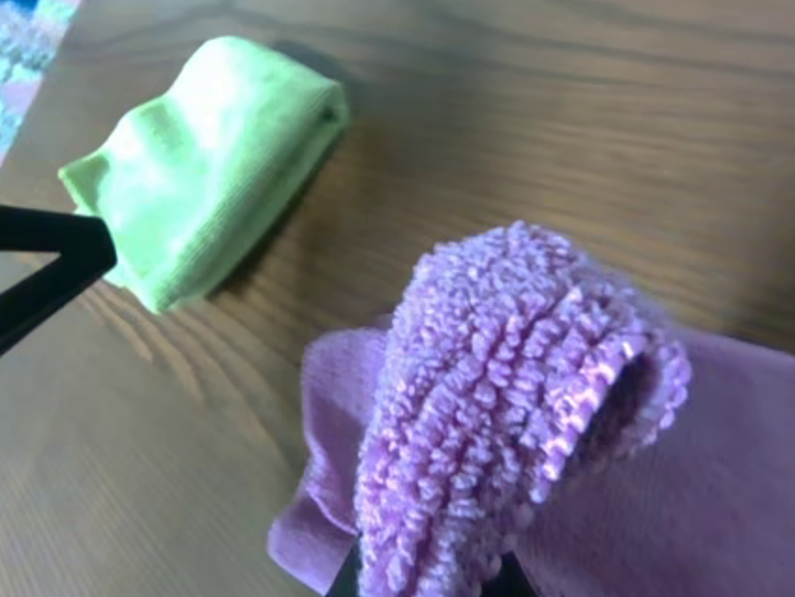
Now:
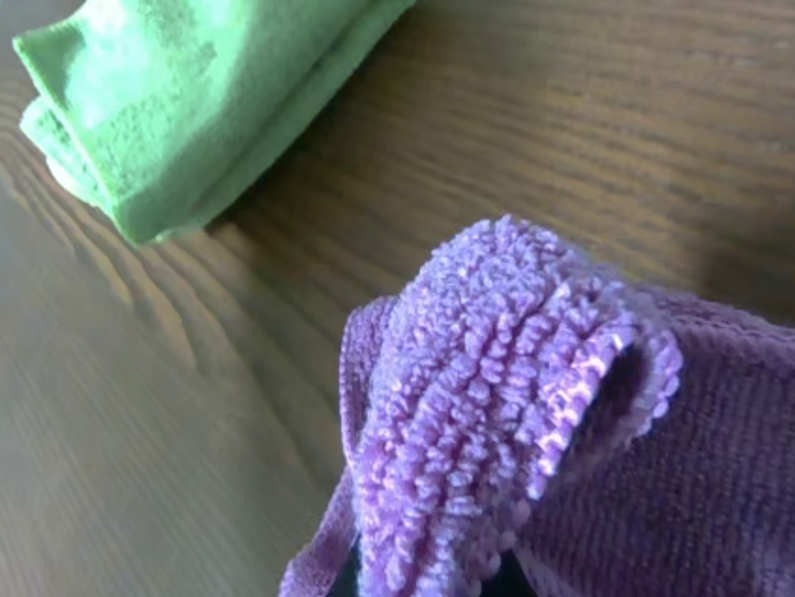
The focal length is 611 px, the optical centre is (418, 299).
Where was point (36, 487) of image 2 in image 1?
[82, 512]
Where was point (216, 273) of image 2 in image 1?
[216, 329]
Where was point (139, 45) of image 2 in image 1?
[151, 167]
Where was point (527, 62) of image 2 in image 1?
[421, 164]
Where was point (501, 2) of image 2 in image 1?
[404, 123]
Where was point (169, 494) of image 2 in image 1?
[189, 499]
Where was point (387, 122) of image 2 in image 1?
[332, 210]
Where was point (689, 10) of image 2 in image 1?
[516, 127]
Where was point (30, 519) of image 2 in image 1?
[79, 538]
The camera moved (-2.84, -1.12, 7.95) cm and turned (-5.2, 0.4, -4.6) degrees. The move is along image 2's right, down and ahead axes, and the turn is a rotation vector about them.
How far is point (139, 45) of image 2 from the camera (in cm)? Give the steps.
Same point in image 1: (151, 167)
Lens distortion: small
With the camera's turn undone = (151, 167) rotated by (5.2, -0.4, 4.6) degrees = (153, 85)
Disparity in y = 85 − 45 = 40 px
Pixels from centre = 85 − 299 = -214 px
Depth = (focal length × move down − pixels from centre × move ahead) ÷ disparity = (611 × (-1.12) − (-214) × 7.95) ÷ 40 = (-684.32 − (-1701.3)) ÷ 40 = 1016.98 ÷ 40 = 25.4 cm
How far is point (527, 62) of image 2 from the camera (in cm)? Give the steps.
Same point in image 1: (421, 164)
Lens distortion: small
With the camera's turn undone = (421, 164) rotated by (5.2, -0.4, 4.6) degrees = (430, 105)
Disparity in x = 430 − 527 = -97 px
Pixels from centre = 430 − 418 = 12 px
Depth = (focal length × move right − pixels from centre × move ahead) ÷ disparity = (611 × (-2.84) − 12 × 7.95) ÷ (-97) = (-1735.24 − 95.4) ÷ (-97) = -1830.64 ÷ (-97) = 18.9 cm
